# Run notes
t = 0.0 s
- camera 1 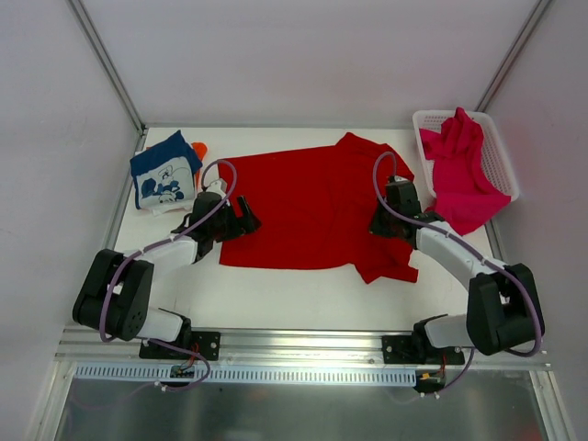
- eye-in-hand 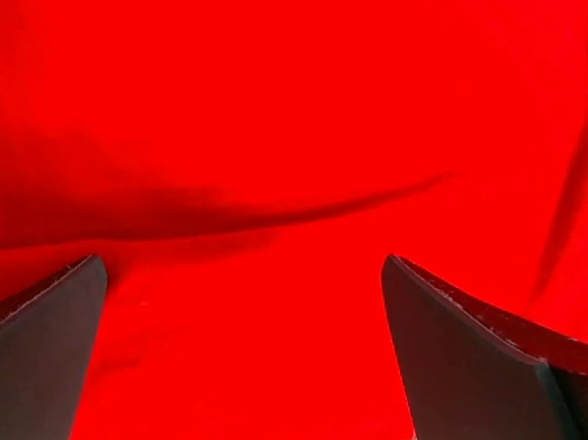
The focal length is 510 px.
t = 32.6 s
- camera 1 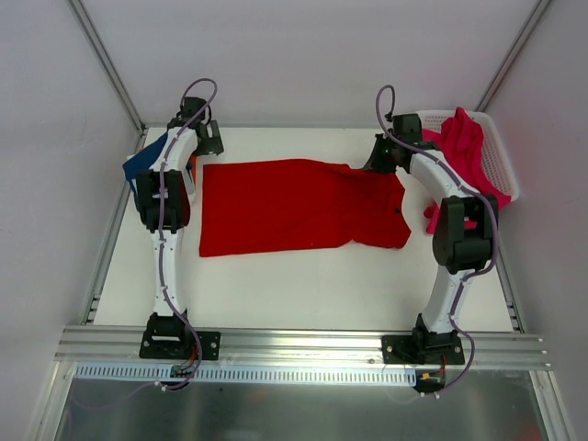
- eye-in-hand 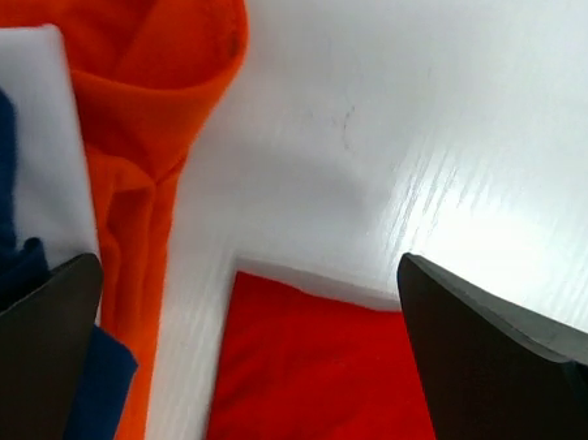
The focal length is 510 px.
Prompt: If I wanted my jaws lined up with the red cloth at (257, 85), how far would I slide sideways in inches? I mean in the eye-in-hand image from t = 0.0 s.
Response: right by 0.2

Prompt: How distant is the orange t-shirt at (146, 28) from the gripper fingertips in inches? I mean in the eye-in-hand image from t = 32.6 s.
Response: 2.9

